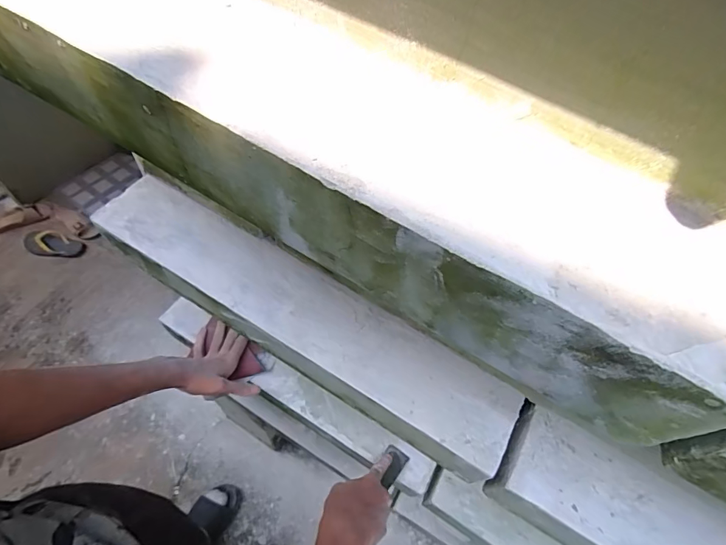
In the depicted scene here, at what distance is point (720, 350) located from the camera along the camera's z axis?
16.3cm

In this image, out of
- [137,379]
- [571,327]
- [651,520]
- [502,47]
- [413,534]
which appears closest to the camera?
[571,327]

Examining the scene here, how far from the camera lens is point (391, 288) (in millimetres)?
229

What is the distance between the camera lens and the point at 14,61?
10.73 inches

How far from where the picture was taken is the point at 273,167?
0.203 m

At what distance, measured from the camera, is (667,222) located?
0.201 metres

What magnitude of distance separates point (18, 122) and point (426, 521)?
1780mm

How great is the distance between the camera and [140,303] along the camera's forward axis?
5.407 feet

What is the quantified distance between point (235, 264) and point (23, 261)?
1.683 metres

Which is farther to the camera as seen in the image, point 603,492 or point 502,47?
point 603,492

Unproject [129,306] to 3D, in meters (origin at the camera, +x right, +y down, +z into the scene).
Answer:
(-0.934, 0.137, 1.639)

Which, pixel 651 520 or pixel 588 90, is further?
pixel 651 520

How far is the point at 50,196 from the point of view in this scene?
68.66 inches

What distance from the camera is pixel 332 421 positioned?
0.673 m

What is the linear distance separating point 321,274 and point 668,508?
417 mm

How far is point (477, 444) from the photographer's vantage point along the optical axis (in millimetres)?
403

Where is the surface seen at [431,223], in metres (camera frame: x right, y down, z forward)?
(0.030, -0.022, 0.181)

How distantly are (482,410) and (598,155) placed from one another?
0.294 m

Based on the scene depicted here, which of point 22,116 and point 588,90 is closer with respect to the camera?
point 588,90

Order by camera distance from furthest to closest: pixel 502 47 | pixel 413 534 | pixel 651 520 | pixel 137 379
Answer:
1. pixel 413 534
2. pixel 137 379
3. pixel 651 520
4. pixel 502 47

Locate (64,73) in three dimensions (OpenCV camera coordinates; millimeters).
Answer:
(-182, -121, 250)

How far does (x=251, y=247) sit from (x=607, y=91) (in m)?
0.393

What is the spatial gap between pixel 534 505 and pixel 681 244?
0.974 ft
